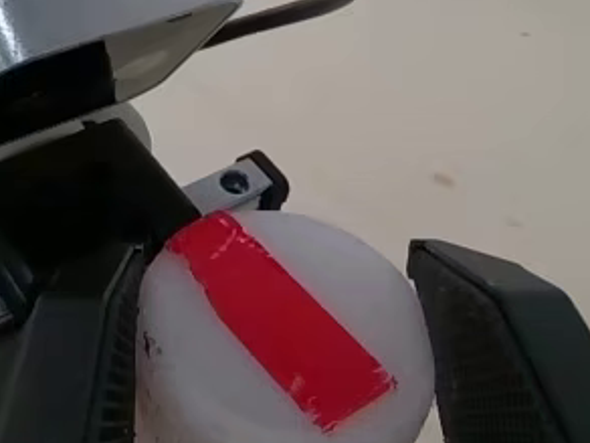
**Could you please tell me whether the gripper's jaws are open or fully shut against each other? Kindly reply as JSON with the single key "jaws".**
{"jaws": "open"}

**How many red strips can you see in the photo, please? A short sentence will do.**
There is one red strip in the photo.

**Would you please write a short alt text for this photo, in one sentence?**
A close-up view of a round white object with a red strip across its top, sitting between two black gripper fingers above a pale surface.

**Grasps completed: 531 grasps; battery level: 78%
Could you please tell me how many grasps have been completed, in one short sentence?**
531 grasps have been completed.

**Quick one: depth of the white cap near (269,338), in centimeters? Round it. Just the number.**
10

